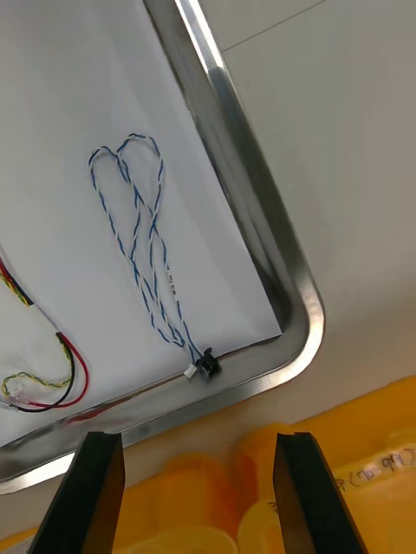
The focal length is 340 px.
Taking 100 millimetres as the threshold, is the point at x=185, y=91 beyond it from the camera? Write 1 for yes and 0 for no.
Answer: 1
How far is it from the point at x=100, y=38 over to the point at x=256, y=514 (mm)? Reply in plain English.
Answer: distance from the point at x=100, y=38 to the point at x=256, y=514 is roughly 273 millimetres
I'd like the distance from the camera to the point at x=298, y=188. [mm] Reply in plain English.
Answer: In this image, the depth of the point at x=298, y=188 is roughly 210 millimetres.
